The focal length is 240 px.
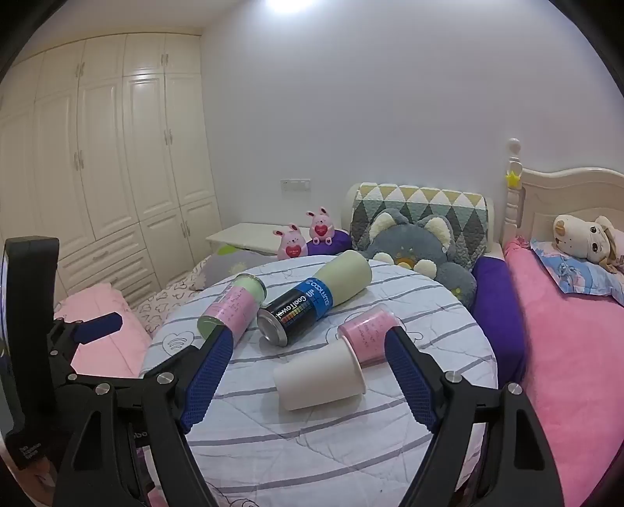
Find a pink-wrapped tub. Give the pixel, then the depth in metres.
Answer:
(371, 335), 0.276 metres

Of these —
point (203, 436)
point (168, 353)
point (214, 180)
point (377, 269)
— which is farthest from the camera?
point (214, 180)

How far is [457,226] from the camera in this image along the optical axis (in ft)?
2.92

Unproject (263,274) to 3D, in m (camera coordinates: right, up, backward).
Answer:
(-0.102, -0.017, -0.552)

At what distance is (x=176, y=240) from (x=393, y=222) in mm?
1728

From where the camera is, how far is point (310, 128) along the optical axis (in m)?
1.30

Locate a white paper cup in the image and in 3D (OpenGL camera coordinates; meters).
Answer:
(322, 380), at (0.015, -0.114, -0.223)

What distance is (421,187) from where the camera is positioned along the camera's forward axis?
43.20 inches

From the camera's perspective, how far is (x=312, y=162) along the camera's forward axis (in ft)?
4.59

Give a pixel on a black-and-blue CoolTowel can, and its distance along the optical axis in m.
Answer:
(312, 300), 0.359 m

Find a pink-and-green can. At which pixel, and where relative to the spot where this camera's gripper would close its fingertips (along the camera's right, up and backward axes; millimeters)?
(230, 308), offset (-115, -24, -211)

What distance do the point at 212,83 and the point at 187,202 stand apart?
44.43 inches

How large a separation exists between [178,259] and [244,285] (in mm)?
1813

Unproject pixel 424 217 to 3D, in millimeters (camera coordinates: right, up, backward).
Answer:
(507, 214, -941)

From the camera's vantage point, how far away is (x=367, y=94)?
1.02 meters

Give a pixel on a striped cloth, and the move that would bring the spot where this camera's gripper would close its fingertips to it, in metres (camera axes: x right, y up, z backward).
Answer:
(312, 429), offset (0.004, -0.136, -0.086)

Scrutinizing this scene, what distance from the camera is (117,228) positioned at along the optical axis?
136.9 cm

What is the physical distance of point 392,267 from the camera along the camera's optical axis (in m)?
0.52

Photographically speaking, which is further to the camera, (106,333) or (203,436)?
(203,436)

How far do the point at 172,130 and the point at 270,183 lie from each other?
103.3 centimetres

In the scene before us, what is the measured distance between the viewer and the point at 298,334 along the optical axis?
34.5 cm

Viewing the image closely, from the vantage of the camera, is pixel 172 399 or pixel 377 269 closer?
pixel 172 399
